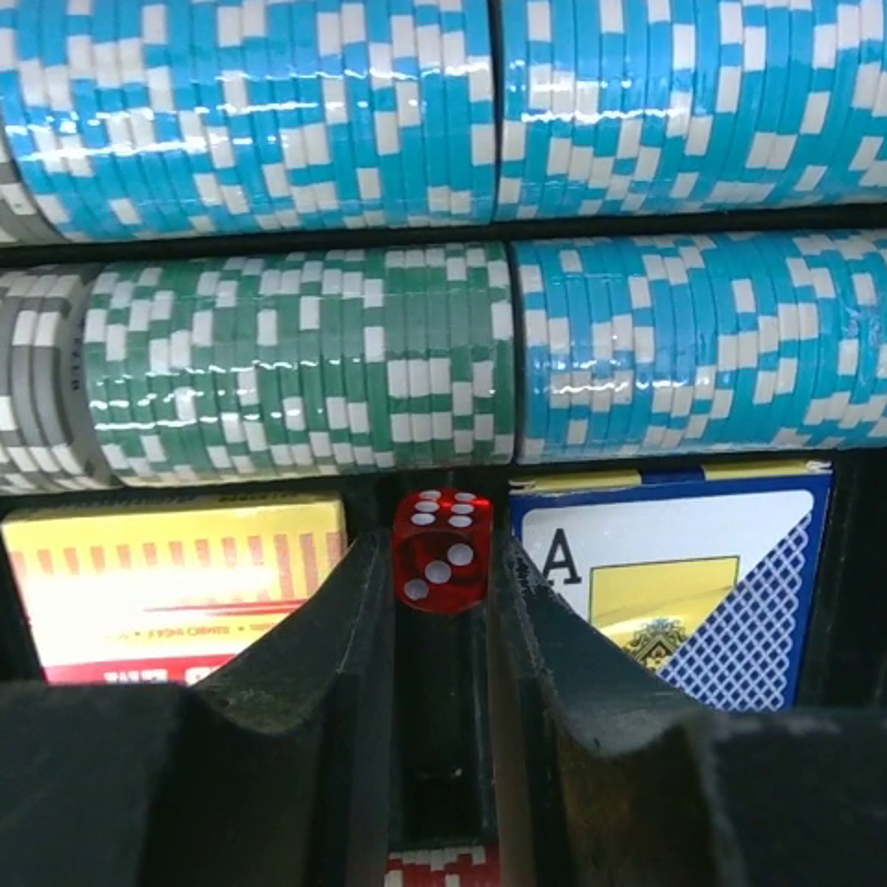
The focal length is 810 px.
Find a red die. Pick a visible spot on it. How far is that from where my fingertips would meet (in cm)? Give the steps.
Where the fingertips would meet: pixel (438, 597), depth ≈ 14.8 cm
Red die: pixel (442, 531), depth ≈ 13.6 cm
Forward = object depth - fingertip depth = 13.6 - 14.8 = -1.2 cm
Right of the fingertips ≈ 0.1 cm
Down from the fingertips ≈ -1.3 cm
Total distance = √(forward² + right² + down²) = √((-1.2)² + 0.1² + (-1.3)²) = 1.8 cm
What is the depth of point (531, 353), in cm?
12.6
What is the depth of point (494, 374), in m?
0.13
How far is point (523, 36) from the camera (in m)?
0.11
